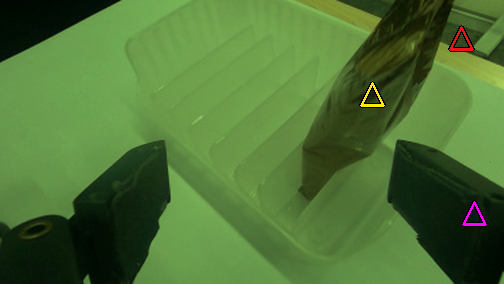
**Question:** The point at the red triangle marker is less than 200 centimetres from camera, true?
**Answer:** Yes

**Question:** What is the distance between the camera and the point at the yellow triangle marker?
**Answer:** 11.7 centimetres

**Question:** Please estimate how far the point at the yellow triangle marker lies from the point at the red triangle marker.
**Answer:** 135.9 centimetres

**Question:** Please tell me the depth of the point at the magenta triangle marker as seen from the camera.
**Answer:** 6.2 centimetres

